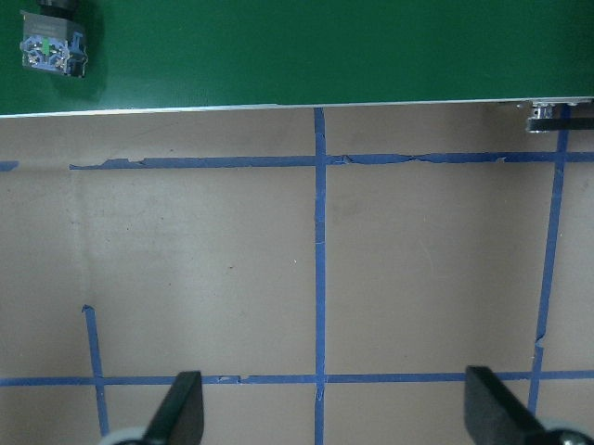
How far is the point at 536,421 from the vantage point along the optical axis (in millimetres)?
112

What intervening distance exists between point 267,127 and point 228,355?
0.248 meters

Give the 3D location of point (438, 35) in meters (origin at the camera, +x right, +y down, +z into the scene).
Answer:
(0.109, -0.147, 0.338)

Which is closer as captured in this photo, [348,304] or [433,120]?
[433,120]

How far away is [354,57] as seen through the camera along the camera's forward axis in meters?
0.341

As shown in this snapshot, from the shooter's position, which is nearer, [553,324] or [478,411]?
[478,411]

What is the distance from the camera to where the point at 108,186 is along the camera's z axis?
17.03 inches

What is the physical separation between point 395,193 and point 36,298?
0.393 meters

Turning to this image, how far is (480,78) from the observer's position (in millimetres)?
342

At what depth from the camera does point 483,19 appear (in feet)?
1.103

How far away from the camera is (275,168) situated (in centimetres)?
42.9

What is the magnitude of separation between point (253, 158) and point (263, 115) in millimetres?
42

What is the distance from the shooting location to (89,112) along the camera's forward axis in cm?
34.9

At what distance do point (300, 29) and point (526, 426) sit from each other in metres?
0.312

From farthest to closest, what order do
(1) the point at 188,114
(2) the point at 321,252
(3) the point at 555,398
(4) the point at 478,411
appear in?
(3) the point at 555,398 > (2) the point at 321,252 > (1) the point at 188,114 > (4) the point at 478,411

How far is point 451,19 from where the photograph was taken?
0.336 meters

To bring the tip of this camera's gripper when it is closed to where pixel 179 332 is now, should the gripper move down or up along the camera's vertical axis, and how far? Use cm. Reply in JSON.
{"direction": "down", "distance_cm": 6.1}

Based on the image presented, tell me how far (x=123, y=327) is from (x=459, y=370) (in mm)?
369

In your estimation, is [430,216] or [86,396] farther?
[86,396]

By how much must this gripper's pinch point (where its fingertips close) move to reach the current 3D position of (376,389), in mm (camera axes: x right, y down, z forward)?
(74, 129, 320)

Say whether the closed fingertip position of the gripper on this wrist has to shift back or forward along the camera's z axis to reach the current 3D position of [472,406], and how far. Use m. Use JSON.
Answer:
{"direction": "back", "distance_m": 0.022}

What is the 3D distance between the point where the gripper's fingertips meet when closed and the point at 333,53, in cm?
26.3

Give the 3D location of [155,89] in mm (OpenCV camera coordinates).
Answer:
(-115, -107, 345)

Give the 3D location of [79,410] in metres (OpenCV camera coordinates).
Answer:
(-0.248, 0.213, 0.486)

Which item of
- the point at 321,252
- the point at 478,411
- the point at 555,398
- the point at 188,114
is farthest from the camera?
the point at 555,398

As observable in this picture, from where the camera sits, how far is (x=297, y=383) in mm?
479

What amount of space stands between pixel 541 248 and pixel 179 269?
376 millimetres
